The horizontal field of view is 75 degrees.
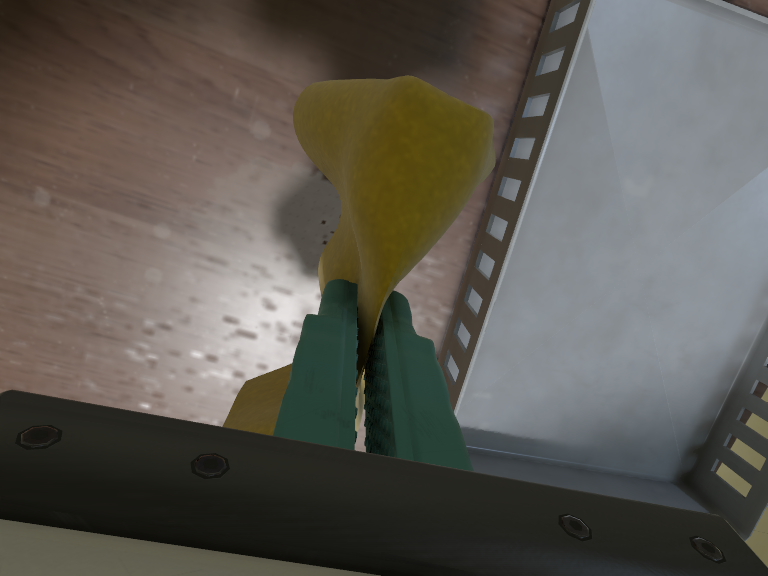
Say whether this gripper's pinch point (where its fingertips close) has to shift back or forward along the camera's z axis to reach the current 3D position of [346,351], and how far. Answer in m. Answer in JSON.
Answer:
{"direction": "back", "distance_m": 0.057}

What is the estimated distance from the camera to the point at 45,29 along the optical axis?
0.903ft

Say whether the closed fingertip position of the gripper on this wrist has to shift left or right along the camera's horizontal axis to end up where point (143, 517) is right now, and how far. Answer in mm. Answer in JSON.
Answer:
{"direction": "left", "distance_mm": 18}

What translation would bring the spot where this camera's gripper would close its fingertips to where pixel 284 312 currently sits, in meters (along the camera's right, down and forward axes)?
(-0.059, 0.007, 0.156)

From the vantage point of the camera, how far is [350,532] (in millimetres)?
60

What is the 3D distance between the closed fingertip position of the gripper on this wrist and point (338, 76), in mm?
181

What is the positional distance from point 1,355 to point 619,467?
0.461m

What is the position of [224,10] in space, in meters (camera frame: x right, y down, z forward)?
(-0.090, -0.156, 0.284)

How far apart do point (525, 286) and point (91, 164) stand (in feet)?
0.944

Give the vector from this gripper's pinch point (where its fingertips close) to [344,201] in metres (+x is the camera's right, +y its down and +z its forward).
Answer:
(-0.007, -0.043, 0.008)

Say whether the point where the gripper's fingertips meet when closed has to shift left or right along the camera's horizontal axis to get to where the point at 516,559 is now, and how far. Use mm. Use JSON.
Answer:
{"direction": "right", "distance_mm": 25}

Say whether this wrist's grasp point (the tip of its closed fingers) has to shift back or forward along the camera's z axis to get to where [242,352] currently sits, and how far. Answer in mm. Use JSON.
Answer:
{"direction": "forward", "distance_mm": 160}

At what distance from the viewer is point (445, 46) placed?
30.5 centimetres

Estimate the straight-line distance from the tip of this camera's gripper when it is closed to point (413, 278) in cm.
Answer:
16.4

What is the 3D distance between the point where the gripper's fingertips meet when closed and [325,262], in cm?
3.5

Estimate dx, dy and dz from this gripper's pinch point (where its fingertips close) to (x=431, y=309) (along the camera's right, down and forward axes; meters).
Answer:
(0.042, 0.005, 0.170)

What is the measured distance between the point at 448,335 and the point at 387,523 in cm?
29.3

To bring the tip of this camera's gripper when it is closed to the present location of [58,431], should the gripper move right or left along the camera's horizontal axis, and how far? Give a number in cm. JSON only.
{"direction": "left", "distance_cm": 3.3}

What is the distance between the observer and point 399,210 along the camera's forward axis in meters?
0.140

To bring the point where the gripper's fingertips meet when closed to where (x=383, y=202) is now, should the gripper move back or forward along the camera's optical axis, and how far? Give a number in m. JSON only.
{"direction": "back", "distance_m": 0.043}
